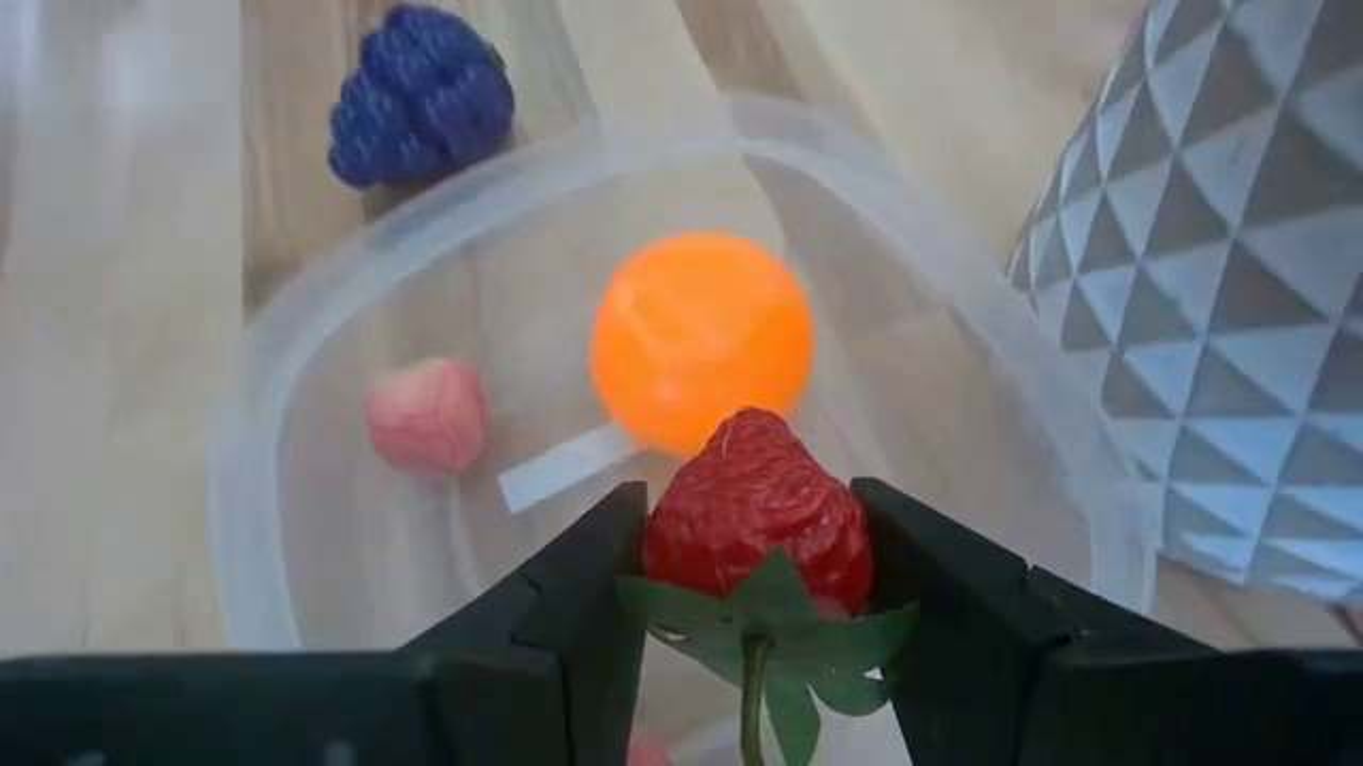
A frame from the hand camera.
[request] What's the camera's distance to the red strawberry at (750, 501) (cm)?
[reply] 8.8 centimetres
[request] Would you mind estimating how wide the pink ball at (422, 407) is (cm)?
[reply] 2.8 centimetres
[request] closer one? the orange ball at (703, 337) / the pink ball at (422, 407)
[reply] the orange ball
